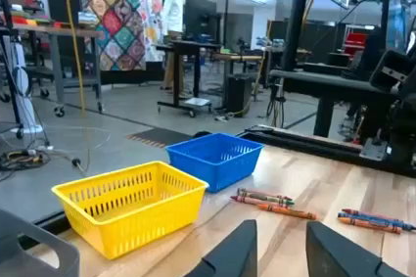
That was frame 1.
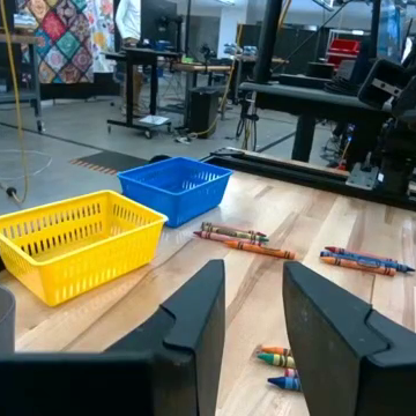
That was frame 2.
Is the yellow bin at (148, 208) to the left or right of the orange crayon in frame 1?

left

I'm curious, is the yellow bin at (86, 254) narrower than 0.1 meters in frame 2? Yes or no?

no

